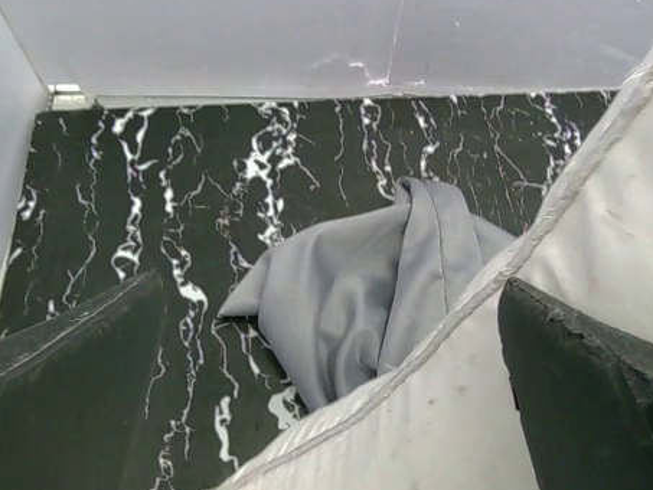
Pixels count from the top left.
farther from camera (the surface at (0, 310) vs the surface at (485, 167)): the surface at (485, 167)
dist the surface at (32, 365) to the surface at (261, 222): 19 inches
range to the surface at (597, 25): 24 inches
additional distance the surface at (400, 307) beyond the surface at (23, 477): 17 inches
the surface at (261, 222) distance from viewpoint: 23 inches
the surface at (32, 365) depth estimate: 3 inches
